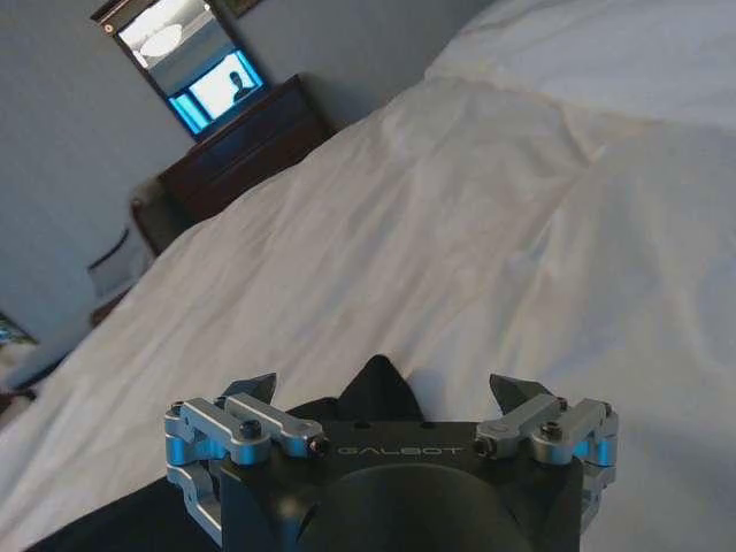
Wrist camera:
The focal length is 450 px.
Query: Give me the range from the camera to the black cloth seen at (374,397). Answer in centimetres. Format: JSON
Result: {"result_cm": 29.9}
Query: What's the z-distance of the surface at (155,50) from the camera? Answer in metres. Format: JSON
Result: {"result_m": 3.041}
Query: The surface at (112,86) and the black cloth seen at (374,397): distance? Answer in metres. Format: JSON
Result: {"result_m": 3.643}
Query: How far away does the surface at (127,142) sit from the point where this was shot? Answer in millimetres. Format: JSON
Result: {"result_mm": 3310}
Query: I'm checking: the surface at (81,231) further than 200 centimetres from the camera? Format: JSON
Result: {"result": true}
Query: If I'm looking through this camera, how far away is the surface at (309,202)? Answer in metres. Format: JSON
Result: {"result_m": 0.888}
